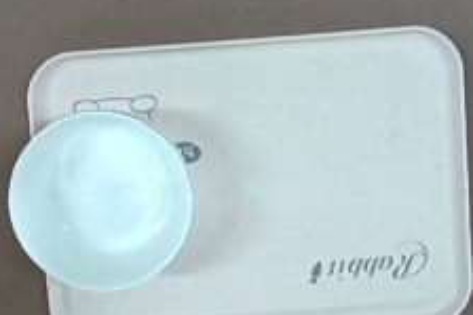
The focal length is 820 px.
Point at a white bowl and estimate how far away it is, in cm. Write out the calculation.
Location: (98, 193)
Endpoints: (9, 200), (191, 200)
Span in the image = 191 − 9 = 182 px
True span ≈ 11.8 cm
Distance from the camera = focal length × true span ÷ span in the image = 820 × 11.8 ÷ 182 = 53.2 cm
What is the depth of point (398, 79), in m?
0.578
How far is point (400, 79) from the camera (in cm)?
57.8
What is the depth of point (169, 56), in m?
0.577
